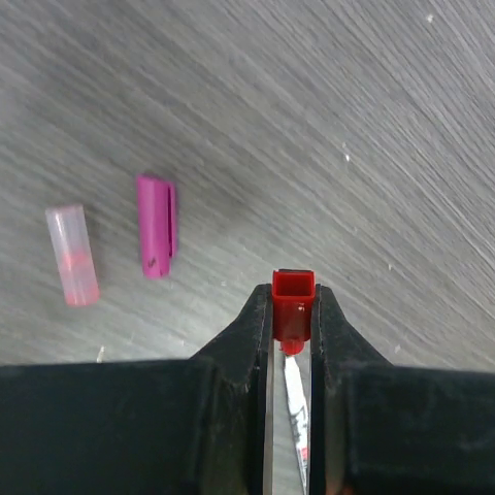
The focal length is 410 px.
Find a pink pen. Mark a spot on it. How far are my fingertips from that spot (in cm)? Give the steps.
Where the fingertips would meet: pixel (289, 295), depth ≈ 14.9 cm
Pink pen: pixel (156, 195), depth ≈ 15.6 cm
Forward = object depth − fingertip depth = 15.6 − 14.9 = 0.7 cm
Right of the fingertips ≈ -5.2 cm
Down from the fingertips ≈ -3.8 cm
Straight-line distance = √(forward² + right² + down²) = √(0.7² + (-5.2)² + (-3.8)²) = 6.5 cm
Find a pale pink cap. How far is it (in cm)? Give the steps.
Location: (66, 224)
Edges: (63, 206), (82, 305)
Size in the image = √((82 − 63)² + (305 − 206)²) = 101 px
Actual size ≈ 3.9 cm
Depth = focal length × actual size ÷ size in the image = 410 × 3.9 ÷ 101 = 15.8 cm
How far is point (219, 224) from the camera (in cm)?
17.9
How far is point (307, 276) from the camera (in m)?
0.128
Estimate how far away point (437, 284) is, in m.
0.236
